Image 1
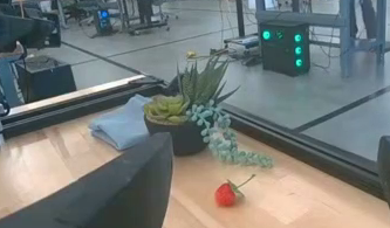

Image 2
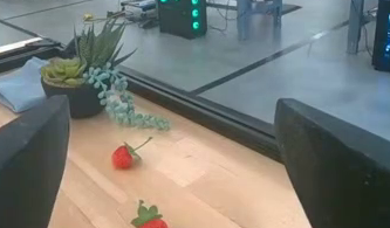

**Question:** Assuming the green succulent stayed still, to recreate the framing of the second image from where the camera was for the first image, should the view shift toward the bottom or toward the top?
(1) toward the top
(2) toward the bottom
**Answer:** 2

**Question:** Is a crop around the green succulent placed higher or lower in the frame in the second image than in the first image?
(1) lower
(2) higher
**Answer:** 2

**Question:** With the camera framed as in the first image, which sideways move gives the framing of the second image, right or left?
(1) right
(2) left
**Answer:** 1

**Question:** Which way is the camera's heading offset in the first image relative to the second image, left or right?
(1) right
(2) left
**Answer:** 2

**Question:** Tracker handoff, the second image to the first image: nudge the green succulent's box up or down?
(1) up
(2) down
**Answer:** 2

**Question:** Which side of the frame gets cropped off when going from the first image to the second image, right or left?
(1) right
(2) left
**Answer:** 2

